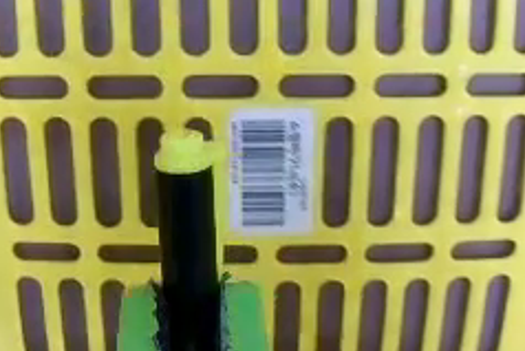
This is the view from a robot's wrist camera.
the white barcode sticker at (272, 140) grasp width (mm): 24
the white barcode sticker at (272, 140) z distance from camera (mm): 229
